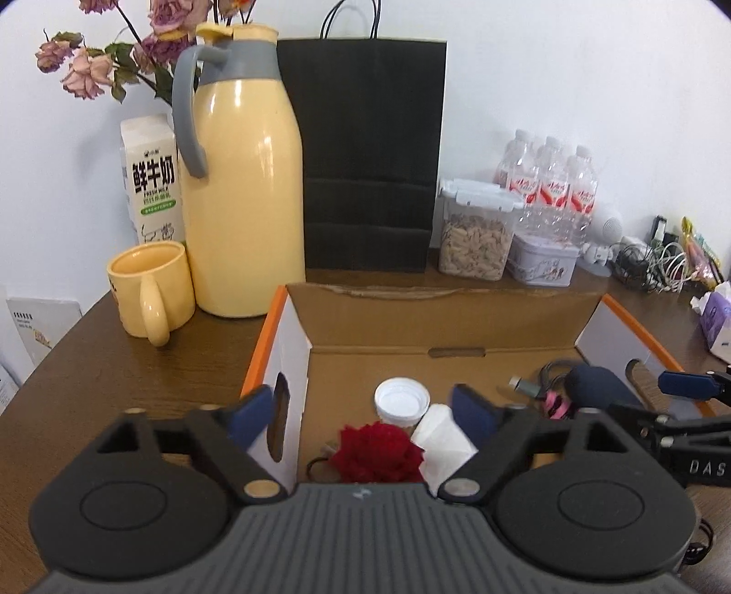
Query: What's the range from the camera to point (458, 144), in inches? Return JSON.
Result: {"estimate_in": 19.6}
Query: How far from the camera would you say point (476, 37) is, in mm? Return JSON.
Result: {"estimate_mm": 401}
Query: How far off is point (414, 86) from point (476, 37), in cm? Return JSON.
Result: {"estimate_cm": 20.2}
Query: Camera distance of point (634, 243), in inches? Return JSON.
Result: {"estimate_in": 20.1}
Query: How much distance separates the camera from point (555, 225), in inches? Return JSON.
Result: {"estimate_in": 19.8}
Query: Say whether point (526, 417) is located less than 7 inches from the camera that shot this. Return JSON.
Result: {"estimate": true}
